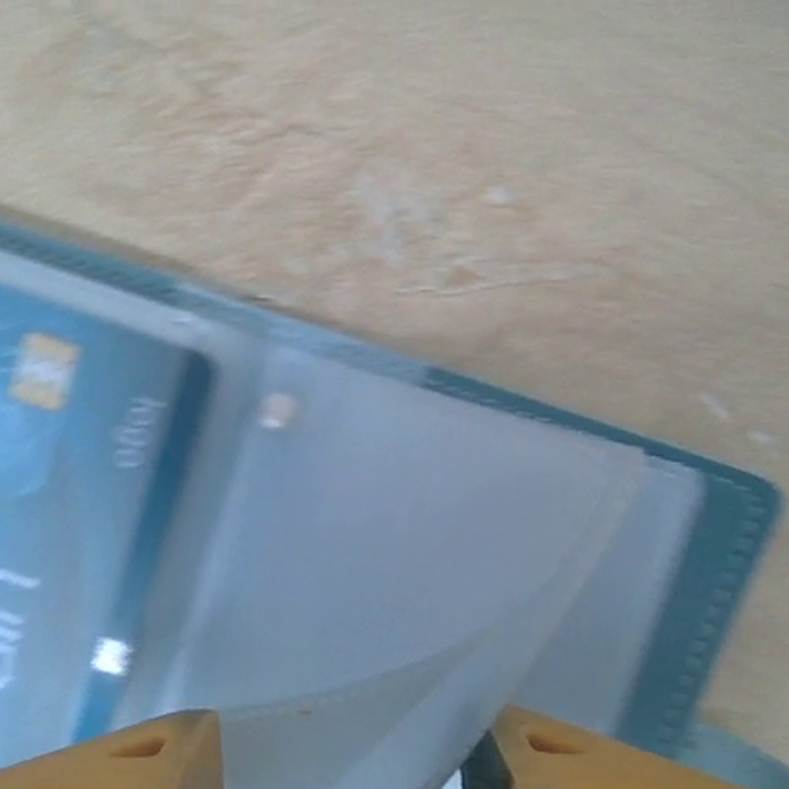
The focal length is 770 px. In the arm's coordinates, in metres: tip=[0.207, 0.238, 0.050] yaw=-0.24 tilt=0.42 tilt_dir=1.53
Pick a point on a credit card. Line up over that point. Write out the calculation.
Credit card: pixel (8, 468)
Going straight down, the gripper lands at: (368, 650)
Offset right in the picture: about -0.059 m
Offset up in the picture: about 0.031 m
Picture right, in the arm's axes = (cos(yaw), sin(yaw)) = (cos(-0.24), sin(-0.24)) = (0.971, -0.238)
Picture up, in the arm's axes = (-sin(yaw), cos(yaw)) = (0.238, 0.971)
Move = offset right * picture right + offset up * picture up = -0.059 * (0.971, -0.238) + 0.031 * (0.238, 0.971) = (-0.050, 0.044) m
Target = tip + move = (0.207, 0.238) + (-0.050, 0.044) = (0.157, 0.282) m
Distance to move = sqrt((-0.050)^2 + 0.044^2) = 0.067 m
Lined up to begin with (within 0.02 m)? 0.067 >= 0.02, so no
